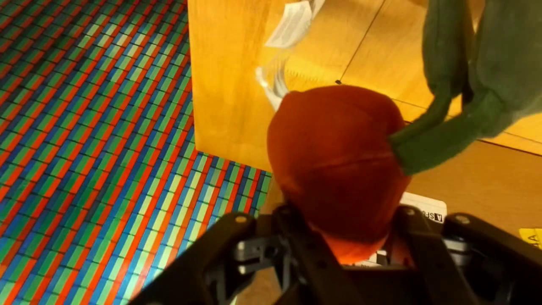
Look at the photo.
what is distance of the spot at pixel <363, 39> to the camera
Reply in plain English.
Its depth is about 25 cm.
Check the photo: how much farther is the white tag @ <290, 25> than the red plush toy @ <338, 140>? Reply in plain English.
My estimate is 11 cm.
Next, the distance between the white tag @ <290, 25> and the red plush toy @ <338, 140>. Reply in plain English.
Best guess: 15 cm.
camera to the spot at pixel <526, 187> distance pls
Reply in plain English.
Estimated at 28 cm.
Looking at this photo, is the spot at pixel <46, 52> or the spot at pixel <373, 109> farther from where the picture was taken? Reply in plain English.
The spot at pixel <46, 52>, by depth.
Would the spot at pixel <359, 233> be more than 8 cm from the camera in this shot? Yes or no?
Yes
